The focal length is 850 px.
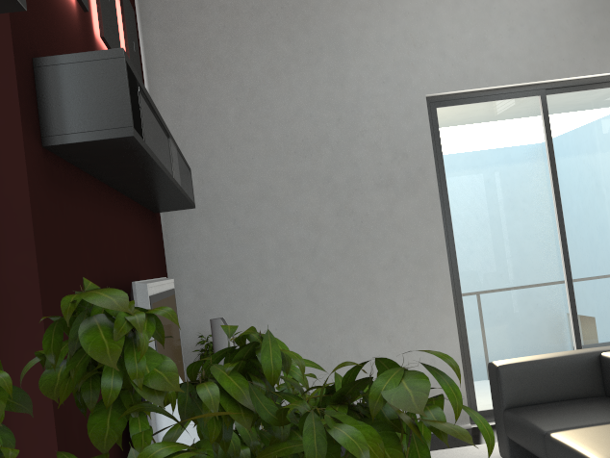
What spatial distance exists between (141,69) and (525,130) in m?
3.18

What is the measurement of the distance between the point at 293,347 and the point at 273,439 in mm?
5816

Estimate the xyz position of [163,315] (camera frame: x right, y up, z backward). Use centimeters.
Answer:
(-16, -10, -95)

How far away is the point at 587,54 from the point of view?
279 inches

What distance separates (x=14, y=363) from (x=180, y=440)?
0.68 meters

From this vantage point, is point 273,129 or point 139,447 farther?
point 273,129

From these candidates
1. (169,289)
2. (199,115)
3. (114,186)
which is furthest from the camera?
(199,115)

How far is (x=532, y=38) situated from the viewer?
23.2ft

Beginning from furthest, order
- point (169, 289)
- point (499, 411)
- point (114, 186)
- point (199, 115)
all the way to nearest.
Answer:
point (199, 115)
point (499, 411)
point (169, 289)
point (114, 186)

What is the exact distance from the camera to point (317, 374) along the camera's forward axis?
22.4 feet

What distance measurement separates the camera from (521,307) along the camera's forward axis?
706 cm

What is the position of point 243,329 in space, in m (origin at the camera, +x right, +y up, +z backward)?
(-0.49, -0.80, -6.79)

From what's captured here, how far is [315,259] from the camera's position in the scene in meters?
6.86

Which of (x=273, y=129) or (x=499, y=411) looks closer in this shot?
(x=499, y=411)

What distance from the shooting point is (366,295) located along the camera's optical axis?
6872 mm

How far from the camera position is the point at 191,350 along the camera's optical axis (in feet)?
22.2

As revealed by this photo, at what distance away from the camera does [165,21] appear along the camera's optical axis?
6855 mm

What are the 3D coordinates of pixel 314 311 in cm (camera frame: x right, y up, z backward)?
(7, -66, -684)

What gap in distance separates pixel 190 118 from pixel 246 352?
235 inches

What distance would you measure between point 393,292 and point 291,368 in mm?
5920

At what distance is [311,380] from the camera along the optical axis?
681cm

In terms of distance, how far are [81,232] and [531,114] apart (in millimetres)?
4812
